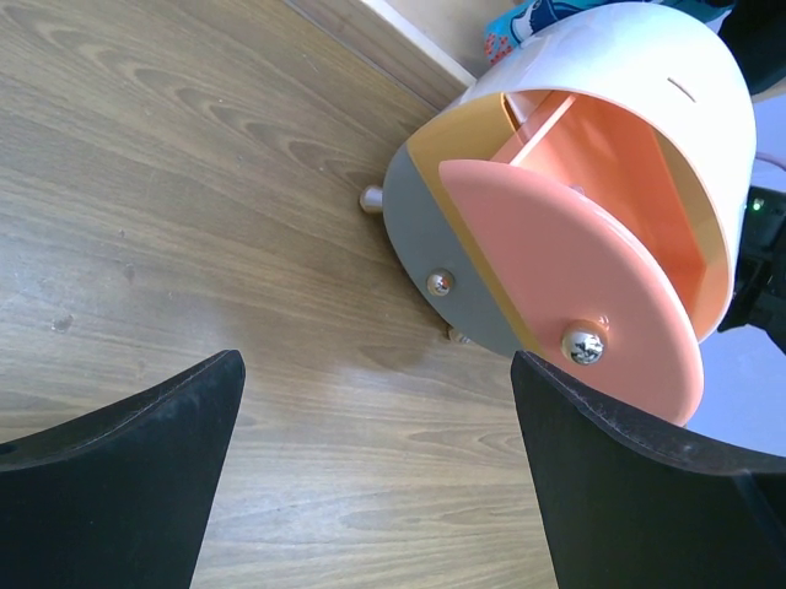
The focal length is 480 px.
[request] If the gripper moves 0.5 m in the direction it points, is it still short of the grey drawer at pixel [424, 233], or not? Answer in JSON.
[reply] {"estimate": false}
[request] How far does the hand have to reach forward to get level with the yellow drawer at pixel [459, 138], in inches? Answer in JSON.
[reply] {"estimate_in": 7.3}
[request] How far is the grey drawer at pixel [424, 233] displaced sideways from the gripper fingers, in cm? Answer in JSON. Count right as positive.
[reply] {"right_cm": 2.8}
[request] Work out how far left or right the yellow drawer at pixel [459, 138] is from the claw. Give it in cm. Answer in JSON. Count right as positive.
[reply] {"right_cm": 4.6}
